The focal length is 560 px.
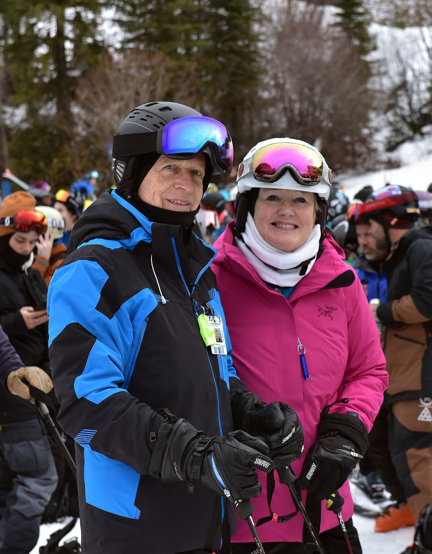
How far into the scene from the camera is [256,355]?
2.30 meters

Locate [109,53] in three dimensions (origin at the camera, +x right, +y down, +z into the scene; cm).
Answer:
(-437, -920, 2317)

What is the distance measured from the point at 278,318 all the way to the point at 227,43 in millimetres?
27469

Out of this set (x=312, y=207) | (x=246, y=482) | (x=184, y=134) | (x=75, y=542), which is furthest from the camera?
(x=75, y=542)

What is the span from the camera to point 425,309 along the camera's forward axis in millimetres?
3689

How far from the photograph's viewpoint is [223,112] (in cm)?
2827

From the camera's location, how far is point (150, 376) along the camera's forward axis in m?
1.73

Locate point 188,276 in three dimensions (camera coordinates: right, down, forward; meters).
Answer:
(-0.10, 0.00, 1.99)

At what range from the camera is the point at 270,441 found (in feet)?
6.28

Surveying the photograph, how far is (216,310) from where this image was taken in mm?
2090

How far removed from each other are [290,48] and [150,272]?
2984 centimetres

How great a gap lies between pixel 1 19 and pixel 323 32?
17327mm

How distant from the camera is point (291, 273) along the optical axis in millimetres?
2381

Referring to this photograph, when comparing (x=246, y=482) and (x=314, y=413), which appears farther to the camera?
(x=314, y=413)

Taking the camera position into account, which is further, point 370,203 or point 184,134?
point 370,203

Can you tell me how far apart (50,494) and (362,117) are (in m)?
27.8

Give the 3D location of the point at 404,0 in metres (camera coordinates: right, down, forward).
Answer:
(10.40, -15.30, 31.09)

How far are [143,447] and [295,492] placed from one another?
812 mm

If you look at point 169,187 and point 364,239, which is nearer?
point 169,187

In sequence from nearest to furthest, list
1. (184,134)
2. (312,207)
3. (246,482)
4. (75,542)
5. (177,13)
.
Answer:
(246,482)
(184,134)
(312,207)
(75,542)
(177,13)

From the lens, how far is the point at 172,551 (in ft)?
5.64

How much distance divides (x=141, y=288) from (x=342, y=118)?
1092 inches

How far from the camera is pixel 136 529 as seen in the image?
168 centimetres
